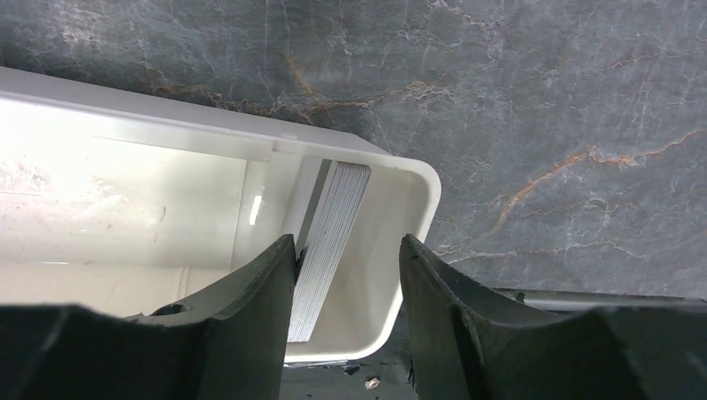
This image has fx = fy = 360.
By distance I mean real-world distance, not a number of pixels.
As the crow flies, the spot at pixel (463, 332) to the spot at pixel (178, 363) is 1.9 inches.
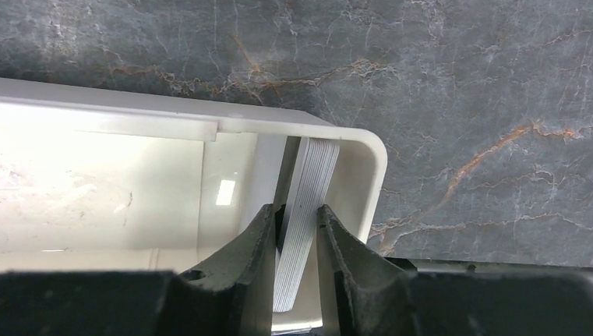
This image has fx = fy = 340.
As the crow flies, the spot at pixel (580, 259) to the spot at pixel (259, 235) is 14.2 inches.
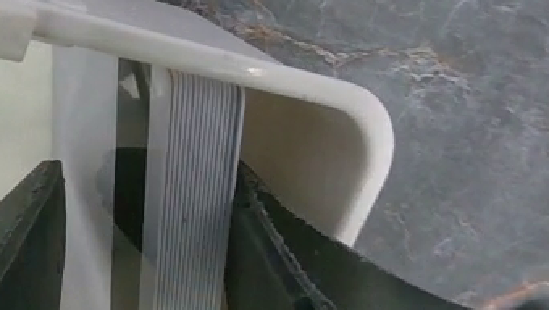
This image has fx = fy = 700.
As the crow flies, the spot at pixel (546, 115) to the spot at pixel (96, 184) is 6.2 inches.
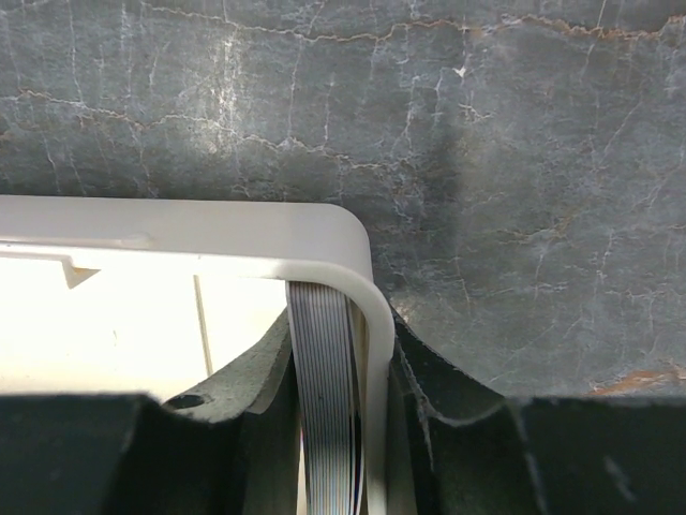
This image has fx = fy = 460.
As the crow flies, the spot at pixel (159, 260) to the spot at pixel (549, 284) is 4.8 inches.
